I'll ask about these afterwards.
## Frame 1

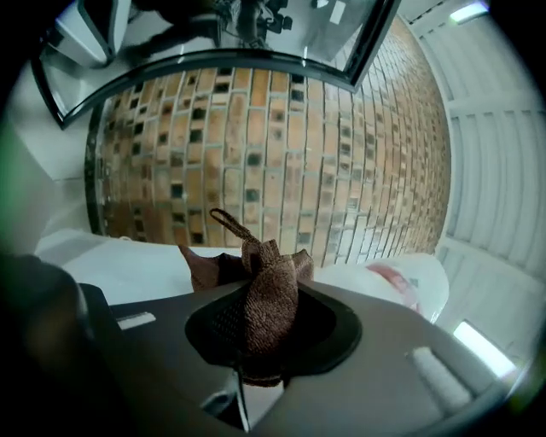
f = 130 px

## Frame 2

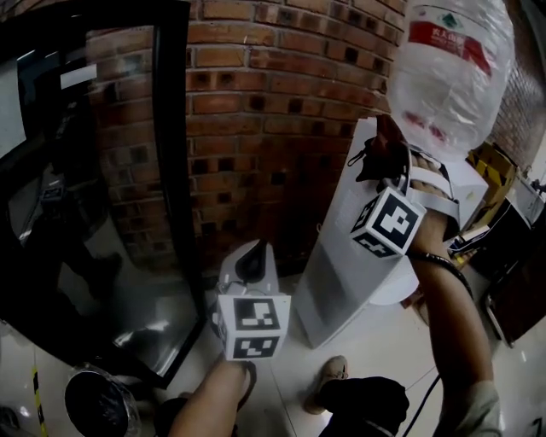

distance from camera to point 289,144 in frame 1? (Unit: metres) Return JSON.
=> {"answer_m": 0.354}
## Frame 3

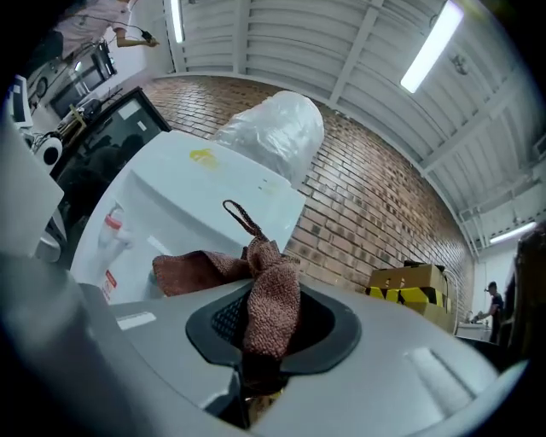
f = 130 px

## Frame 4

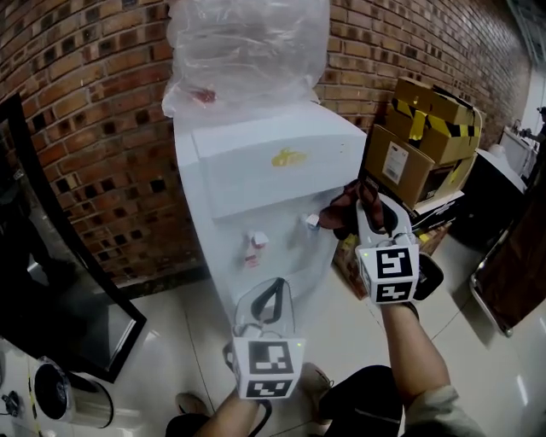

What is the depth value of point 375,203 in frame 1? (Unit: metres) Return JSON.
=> {"answer_m": 0.445}
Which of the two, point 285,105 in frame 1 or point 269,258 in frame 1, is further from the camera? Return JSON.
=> {"answer": "point 285,105 in frame 1"}
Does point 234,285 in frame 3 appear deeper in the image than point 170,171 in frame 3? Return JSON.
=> {"answer": false}
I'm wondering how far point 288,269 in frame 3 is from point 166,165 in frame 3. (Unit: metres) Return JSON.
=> {"answer_m": 0.198}
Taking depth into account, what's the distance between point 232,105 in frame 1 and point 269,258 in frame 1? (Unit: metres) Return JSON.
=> {"answer_m": 0.427}
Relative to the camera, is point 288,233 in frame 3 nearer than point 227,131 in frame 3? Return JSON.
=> {"answer": true}
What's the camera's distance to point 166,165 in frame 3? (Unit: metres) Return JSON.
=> {"answer_m": 0.141}
